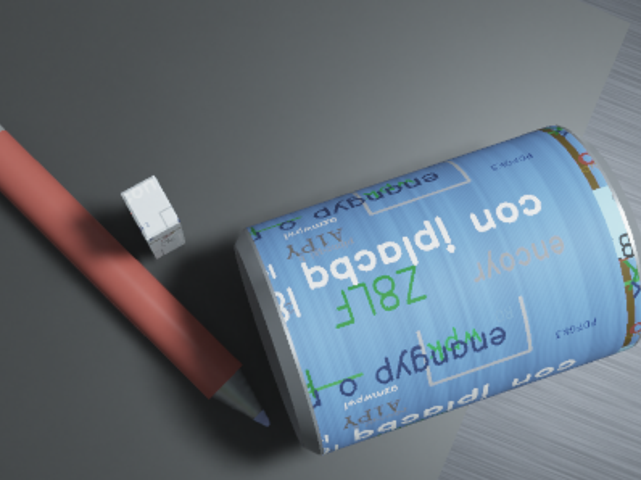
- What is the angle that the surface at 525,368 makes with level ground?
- 57 deg
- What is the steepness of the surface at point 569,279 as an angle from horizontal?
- 16 deg
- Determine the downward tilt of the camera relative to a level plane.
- 82 deg
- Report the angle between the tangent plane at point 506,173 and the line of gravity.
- 47 deg
